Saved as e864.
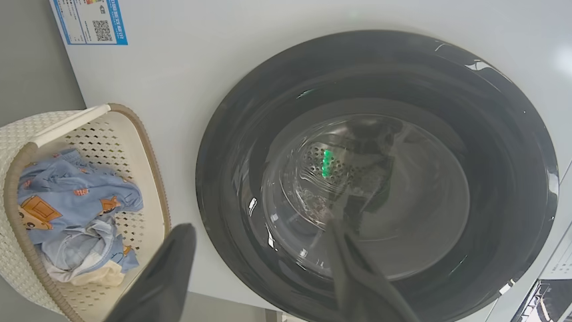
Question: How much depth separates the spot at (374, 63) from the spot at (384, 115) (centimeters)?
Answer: about 5.5 centimeters

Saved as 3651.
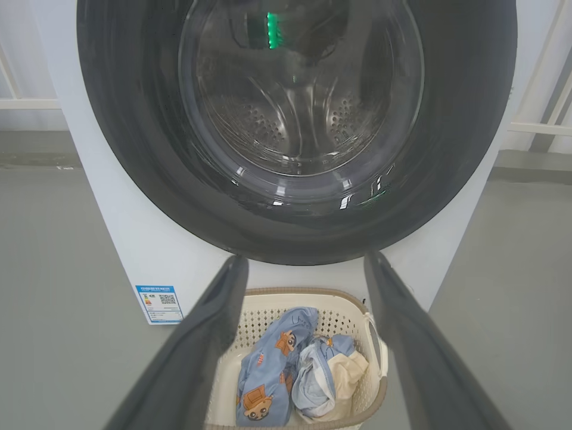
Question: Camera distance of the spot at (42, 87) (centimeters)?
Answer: about 89.3 centimeters

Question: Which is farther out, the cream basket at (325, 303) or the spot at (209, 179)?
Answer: the cream basket at (325, 303)

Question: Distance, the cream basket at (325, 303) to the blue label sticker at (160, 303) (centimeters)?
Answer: about 27.8 centimeters

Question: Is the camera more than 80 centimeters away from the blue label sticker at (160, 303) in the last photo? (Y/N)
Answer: N

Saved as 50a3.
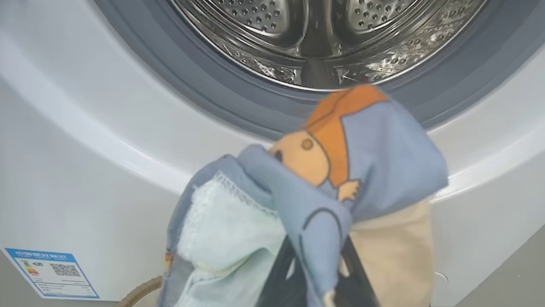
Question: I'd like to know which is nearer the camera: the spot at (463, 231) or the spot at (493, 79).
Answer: the spot at (493, 79)

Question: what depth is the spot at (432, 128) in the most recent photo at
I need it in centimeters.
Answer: about 26.2 centimeters

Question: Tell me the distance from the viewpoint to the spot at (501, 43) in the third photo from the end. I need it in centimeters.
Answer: about 31.4 centimeters

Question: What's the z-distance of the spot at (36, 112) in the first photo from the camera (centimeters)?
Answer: about 39.5 centimeters

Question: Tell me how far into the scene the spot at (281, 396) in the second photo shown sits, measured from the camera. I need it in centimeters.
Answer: about 39.5 centimeters

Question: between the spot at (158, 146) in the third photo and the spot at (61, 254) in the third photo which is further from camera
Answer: the spot at (61, 254) in the third photo

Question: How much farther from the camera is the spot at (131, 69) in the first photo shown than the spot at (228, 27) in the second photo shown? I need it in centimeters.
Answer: 7.3 centimeters

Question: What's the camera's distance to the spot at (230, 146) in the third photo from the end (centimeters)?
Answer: about 40.7 centimeters

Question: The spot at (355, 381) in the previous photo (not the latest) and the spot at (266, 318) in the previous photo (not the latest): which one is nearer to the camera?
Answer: the spot at (355, 381) in the previous photo (not the latest)

